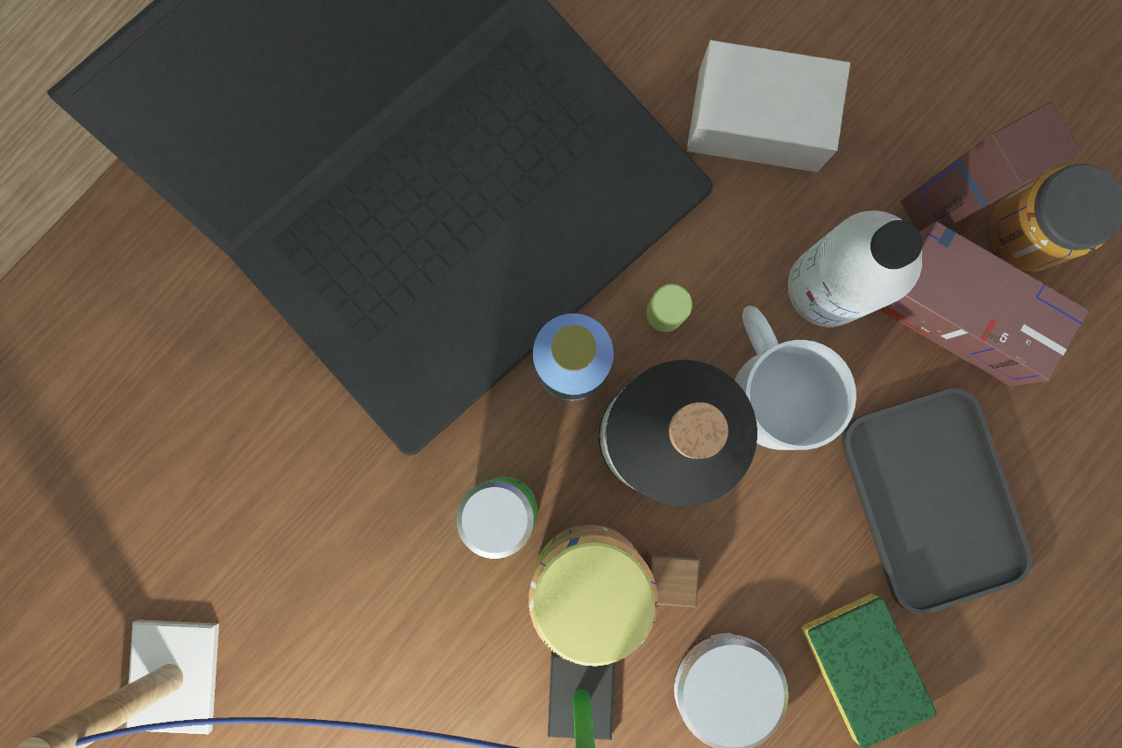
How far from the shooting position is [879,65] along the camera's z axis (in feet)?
3.059

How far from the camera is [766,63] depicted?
862 mm

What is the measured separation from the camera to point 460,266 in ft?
2.985

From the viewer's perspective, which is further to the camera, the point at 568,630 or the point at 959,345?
the point at 959,345

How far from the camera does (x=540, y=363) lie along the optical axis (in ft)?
2.608

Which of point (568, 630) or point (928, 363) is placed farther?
point (928, 363)

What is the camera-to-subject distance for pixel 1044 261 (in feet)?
2.859

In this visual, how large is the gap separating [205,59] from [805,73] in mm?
438

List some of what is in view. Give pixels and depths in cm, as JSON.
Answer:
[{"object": "tray", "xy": [936, 501], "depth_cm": 90.6}, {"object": "bottle", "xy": [572, 356], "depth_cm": 75.5}]

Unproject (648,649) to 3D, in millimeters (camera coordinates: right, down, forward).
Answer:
(69, 219, 901)

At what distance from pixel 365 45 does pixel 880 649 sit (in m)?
0.606

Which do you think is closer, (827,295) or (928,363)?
(827,295)

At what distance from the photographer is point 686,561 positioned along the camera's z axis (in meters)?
0.869

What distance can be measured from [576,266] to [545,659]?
31.3 centimetres

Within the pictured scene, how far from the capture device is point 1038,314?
84.2 cm

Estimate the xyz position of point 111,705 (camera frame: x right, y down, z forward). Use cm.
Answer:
(-29.8, 22.0, 75.4)

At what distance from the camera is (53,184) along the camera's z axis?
5.311 ft

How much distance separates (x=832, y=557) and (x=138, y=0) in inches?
51.09
